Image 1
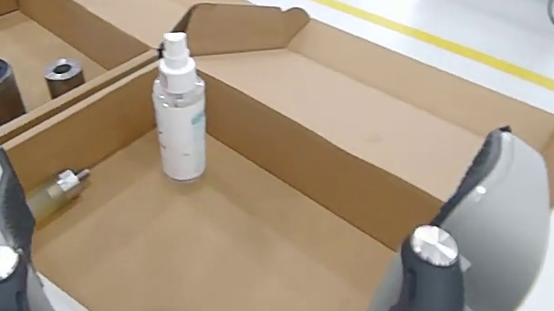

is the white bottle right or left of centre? left
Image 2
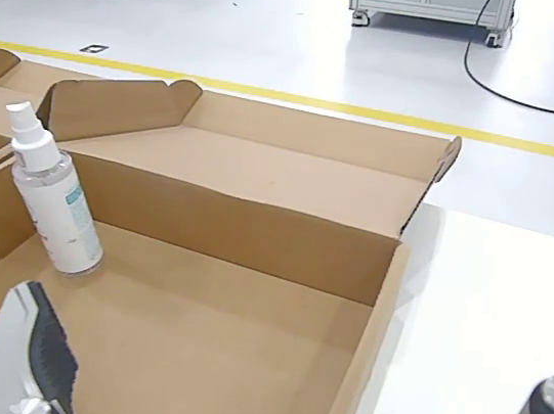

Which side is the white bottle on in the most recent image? left
